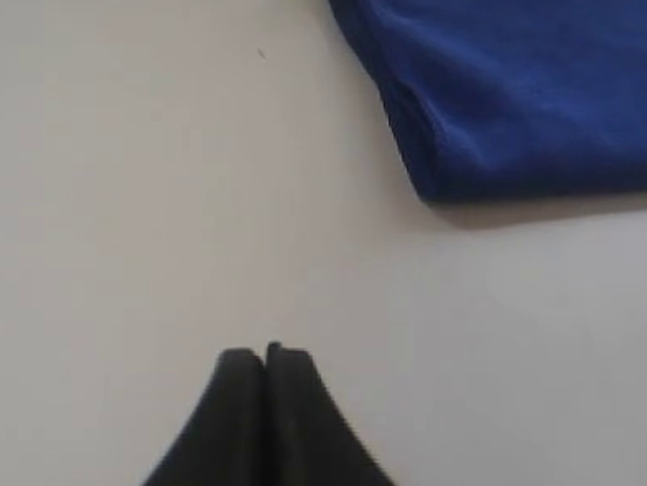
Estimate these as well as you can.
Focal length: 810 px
### Where in the image do you see the towel, and how far from the camera (in cm)? Answer in JSON.
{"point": [570, 48], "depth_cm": 40.8}

### i need the depth for the surface at (545, 330)
In cm, please. Answer in JSON.
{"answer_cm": 33.6}

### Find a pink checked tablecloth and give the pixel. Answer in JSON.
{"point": null}

### Need depth of the surface at (553, 277) from the camera. In cm, please. Answer in JSON.
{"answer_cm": 35.1}

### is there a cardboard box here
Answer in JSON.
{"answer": false}

